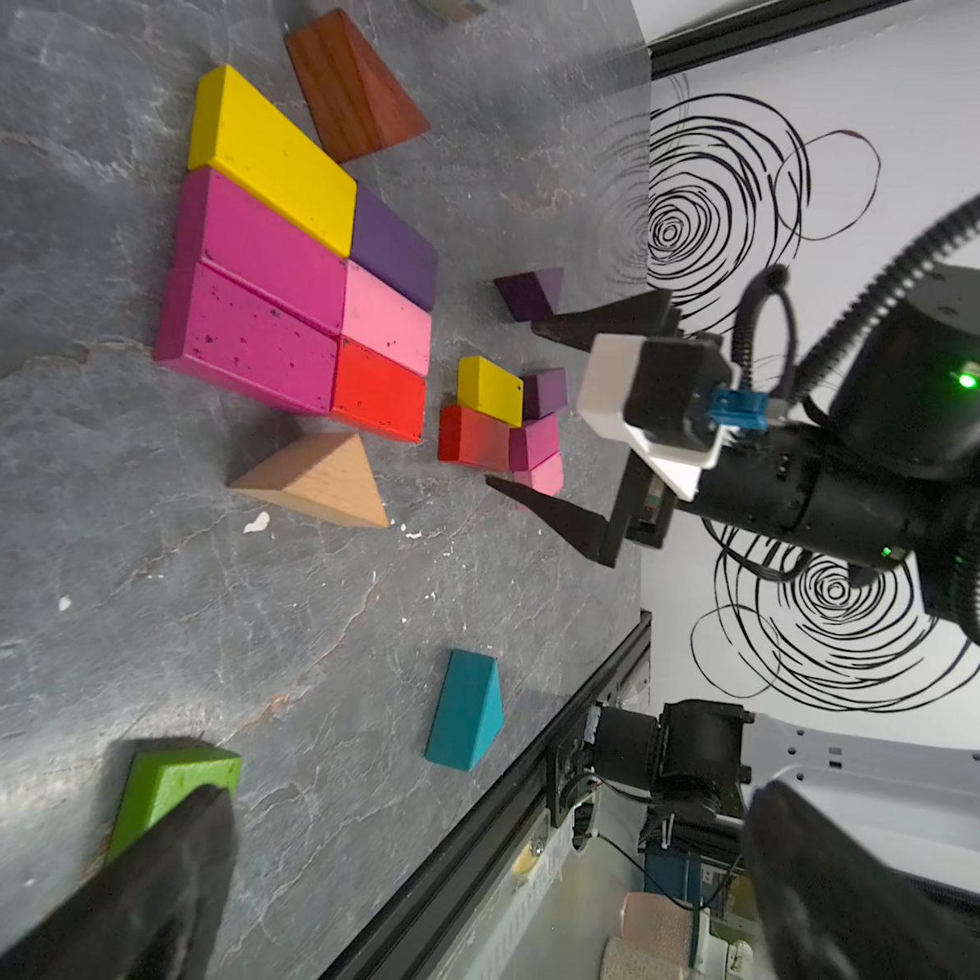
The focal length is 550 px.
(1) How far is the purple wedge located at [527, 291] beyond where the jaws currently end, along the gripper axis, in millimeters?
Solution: 318
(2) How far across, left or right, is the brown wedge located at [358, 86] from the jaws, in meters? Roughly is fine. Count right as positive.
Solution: -0.05
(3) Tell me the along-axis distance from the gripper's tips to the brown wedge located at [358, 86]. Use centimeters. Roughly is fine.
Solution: 19
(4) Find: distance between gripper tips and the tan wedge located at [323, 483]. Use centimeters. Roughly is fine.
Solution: 12
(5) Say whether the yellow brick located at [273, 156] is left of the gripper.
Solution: Yes.
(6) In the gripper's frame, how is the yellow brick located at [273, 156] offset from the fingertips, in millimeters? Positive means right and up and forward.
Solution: (-72, 100, 152)
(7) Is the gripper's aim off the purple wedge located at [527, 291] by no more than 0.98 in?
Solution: No.
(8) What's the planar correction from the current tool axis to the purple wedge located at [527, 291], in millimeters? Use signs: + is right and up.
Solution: (28, 37)
